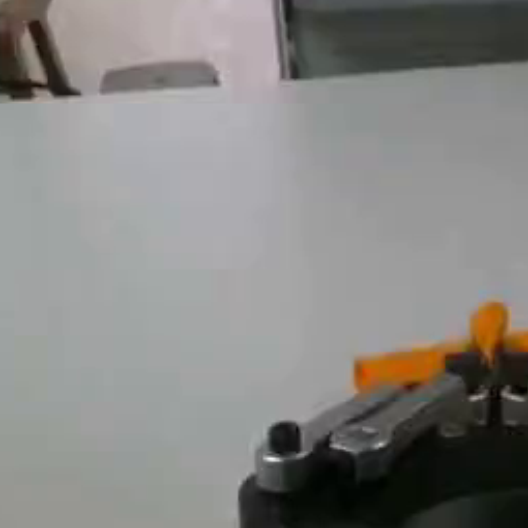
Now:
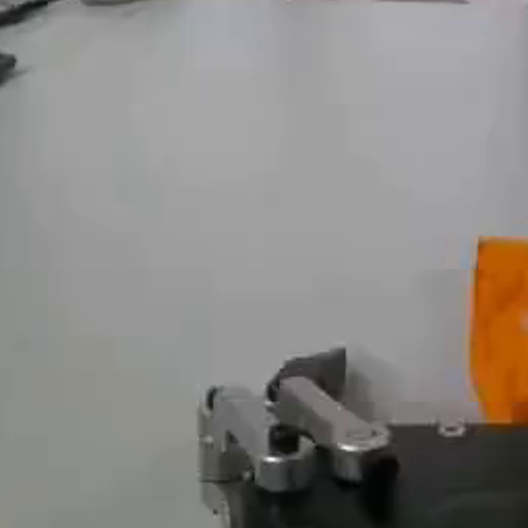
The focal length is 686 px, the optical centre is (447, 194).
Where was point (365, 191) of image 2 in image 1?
[191, 330]
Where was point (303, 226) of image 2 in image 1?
[127, 395]
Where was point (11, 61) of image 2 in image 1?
out of view
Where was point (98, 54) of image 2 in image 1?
out of view
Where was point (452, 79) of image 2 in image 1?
[248, 174]
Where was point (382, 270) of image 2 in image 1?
[242, 427]
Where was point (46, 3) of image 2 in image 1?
out of view
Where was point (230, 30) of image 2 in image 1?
out of view
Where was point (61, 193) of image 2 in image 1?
out of view
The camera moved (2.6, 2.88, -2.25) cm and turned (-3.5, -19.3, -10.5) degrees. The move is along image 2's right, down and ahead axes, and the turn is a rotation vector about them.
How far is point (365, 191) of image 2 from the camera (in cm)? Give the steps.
In image 1: (191, 330)
Lens distortion: small
With the camera's turn undone = (191, 330) rotated by (3.5, 19.3, 10.5) degrees = (418, 254)
Disparity in y = 254 − 191 = 63 px
Pixels from centre = 254 − 194 = 60 px
Depth = (focal length × move down − pixels from centre × move ahead) / disparity = (686 × 2.88 − 60 × (-2.25)) / 63 = (1975.68 − (-135)) / 63 = 2110.68 / 63 = 33.5 cm
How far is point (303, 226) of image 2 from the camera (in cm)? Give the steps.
In image 1: (127, 395)
Lens distortion: small
With the camera's turn undone = (127, 395) rotated by (3.5, 19.3, 10.5) degrees = (356, 298)
Disparity in y = 298 − 226 = 72 px
Pixels from centre = 298 − 194 = 104 px
Depth = (focal length × move down − pixels from centre × move ahead) / disparity = (686 × 2.88 − 104 × (-2.25)) / 72 = (1975.68 − (-234)) / 72 = 2209.68 / 72 = 30.7 cm
